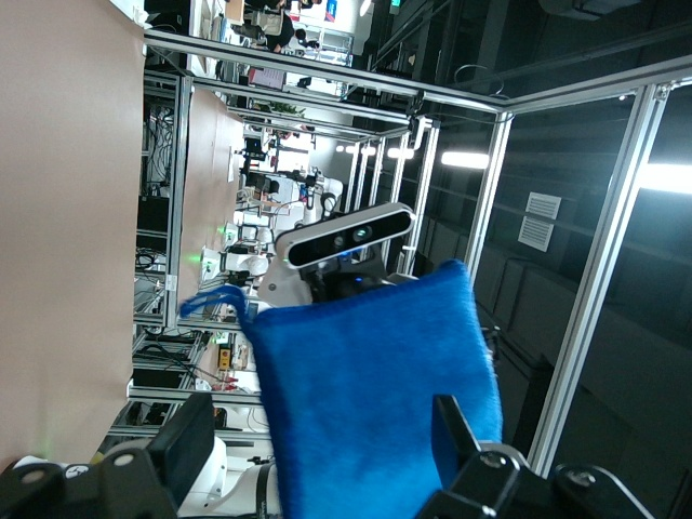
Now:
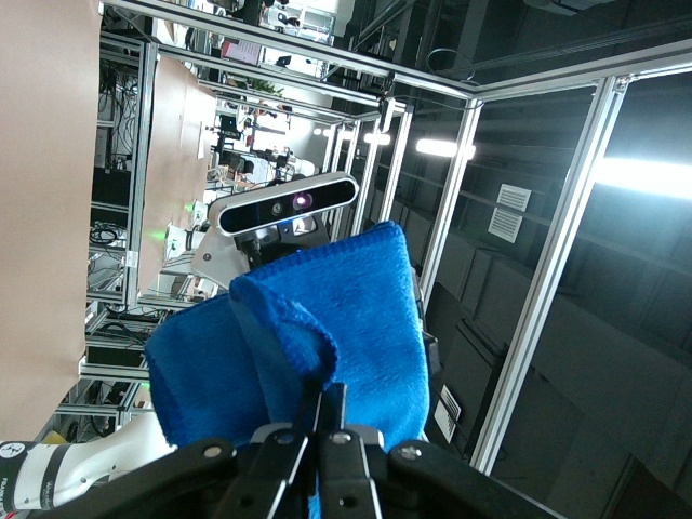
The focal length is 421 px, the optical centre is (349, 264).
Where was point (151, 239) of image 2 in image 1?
[188, 262]
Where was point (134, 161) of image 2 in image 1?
[172, 189]
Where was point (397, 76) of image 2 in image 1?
[426, 94]
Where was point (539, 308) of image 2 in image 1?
[586, 322]
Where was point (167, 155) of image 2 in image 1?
[200, 180]
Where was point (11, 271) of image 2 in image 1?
[70, 301]
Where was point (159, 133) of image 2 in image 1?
[194, 160]
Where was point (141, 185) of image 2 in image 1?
[178, 211]
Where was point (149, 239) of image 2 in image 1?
[186, 262]
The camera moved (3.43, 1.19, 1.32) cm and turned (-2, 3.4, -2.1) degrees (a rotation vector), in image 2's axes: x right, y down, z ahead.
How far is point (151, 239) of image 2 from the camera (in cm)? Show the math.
Match in image 1: (188, 262)
Lens distortion: small
Without the rotation = (188, 262) rotated by (2, -3.4, 2.1) degrees = (159, 241)
Parallax in x = 159 - 151 = 8 px, too small to triangulate
Depth by eye ≈ 204.7 cm
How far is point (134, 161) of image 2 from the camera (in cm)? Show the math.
Match in image 1: (172, 189)
Lens distortion: small
Without the rotation = (172, 189) rotated by (2, -3.4, 2.1) degrees = (144, 164)
Parallax in x = 144 - 134 = 10 px
Pixels from centre = 144 - 349 = -205 px
Depth = (focal length · move right - pixels from centre · move ahead) / parallax = (421 · 3.43 - (-205) · 1.32) / 10 = (1444.03 - (-270.6)) / 10 = 1714.63 / 10 = 171.5 cm
